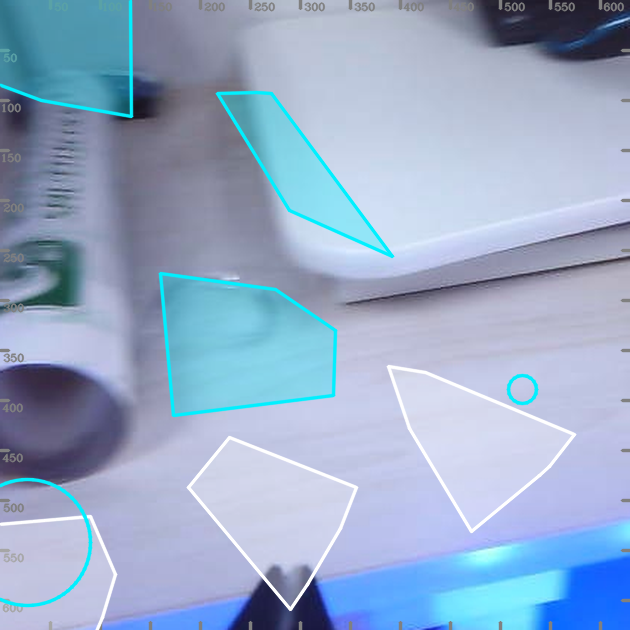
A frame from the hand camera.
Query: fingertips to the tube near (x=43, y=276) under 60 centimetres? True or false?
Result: true
